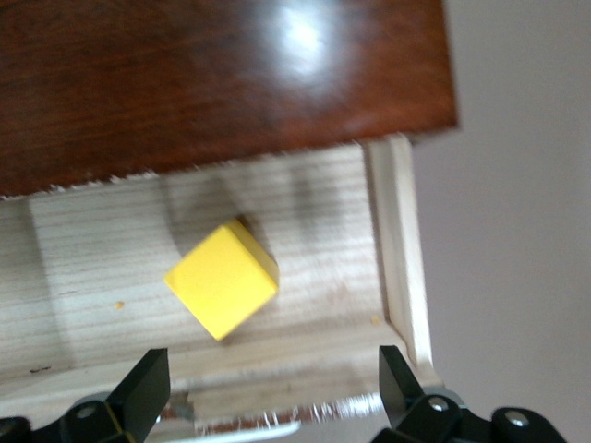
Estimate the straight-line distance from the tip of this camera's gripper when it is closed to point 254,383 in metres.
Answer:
0.074

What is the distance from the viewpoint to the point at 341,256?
0.256 meters

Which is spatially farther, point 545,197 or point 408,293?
point 545,197

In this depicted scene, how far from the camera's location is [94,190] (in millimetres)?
248

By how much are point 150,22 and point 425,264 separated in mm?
326

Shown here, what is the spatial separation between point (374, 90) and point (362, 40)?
0.90 inches

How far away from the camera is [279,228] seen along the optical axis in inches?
10.00

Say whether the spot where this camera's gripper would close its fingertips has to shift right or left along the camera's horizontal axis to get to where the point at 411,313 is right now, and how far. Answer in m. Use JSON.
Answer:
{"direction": "right", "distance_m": 0.078}

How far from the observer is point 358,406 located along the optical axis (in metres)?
0.203

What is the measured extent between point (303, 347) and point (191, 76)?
0.596 feet

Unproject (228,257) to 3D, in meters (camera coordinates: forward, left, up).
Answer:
(0.204, 0.039, -0.020)

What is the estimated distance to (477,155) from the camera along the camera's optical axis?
14.51 inches

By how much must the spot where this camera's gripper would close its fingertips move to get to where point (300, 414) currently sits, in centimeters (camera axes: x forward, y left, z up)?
(3.6, -1.2, -4.8)

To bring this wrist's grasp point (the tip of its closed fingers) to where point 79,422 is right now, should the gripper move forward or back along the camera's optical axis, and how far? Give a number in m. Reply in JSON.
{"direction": "back", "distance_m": 0.065}

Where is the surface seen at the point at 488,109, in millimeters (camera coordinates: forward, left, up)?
(365, -197, 117)

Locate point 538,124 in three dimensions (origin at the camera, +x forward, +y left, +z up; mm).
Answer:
(367, -250, 103)

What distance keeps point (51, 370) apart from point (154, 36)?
246mm

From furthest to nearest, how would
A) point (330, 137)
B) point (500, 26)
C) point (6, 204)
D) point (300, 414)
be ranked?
point (500, 26)
point (6, 204)
point (300, 414)
point (330, 137)

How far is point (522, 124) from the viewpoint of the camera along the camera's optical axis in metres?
0.366

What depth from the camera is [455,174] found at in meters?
0.370

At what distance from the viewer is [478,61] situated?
361 millimetres

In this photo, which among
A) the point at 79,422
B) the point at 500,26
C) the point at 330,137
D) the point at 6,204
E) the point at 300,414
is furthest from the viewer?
the point at 500,26

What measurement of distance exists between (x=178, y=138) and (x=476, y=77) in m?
0.330

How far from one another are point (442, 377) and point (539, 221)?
19.6 cm

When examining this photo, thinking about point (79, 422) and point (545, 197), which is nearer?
point (79, 422)

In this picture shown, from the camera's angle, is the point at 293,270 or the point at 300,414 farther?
the point at 293,270

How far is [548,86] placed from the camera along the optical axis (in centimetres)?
36.4
